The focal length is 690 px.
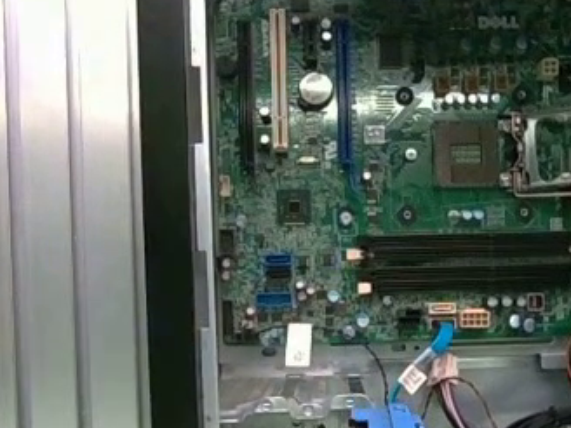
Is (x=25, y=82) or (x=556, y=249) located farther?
(x=25, y=82)

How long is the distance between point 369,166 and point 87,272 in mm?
196

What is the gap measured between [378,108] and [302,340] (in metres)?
0.16

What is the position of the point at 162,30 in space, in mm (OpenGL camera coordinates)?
(-49, 73, -296)

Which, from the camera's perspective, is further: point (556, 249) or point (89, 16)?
point (89, 16)

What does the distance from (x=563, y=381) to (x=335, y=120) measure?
225 mm

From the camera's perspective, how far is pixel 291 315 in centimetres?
43.0

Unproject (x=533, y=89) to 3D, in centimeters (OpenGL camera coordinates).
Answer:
(15.8, 7.9, -43.6)

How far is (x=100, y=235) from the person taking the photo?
18.33 inches

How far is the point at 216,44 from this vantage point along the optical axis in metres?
0.45

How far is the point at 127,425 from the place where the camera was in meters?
0.45

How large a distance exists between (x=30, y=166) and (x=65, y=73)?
64 millimetres

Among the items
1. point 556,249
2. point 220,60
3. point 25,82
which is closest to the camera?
point 556,249

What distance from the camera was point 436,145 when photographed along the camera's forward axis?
17.14 inches

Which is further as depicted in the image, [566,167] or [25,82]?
[25,82]

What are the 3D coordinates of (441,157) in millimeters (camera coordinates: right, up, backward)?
(98, 35, -434)

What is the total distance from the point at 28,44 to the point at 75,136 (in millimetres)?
67

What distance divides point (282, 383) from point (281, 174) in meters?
0.13

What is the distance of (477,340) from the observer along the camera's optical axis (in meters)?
0.43

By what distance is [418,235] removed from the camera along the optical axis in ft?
1.40

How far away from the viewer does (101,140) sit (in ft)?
1.55

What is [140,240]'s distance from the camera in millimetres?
463

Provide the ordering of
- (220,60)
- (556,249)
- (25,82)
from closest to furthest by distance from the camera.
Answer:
(556,249) → (220,60) → (25,82)
